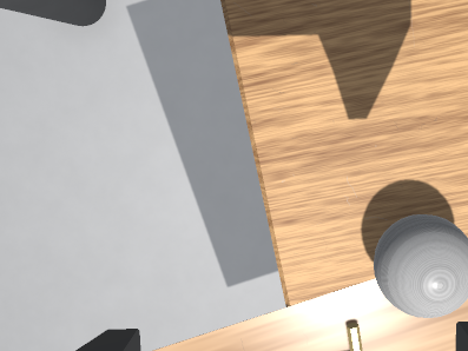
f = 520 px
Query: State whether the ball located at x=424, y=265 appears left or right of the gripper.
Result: right
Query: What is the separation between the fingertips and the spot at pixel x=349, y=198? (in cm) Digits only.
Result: 10.5
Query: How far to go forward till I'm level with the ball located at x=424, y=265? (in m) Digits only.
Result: 0.065
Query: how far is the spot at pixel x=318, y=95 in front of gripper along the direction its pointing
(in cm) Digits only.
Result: 10.2
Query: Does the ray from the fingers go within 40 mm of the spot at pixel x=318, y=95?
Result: no
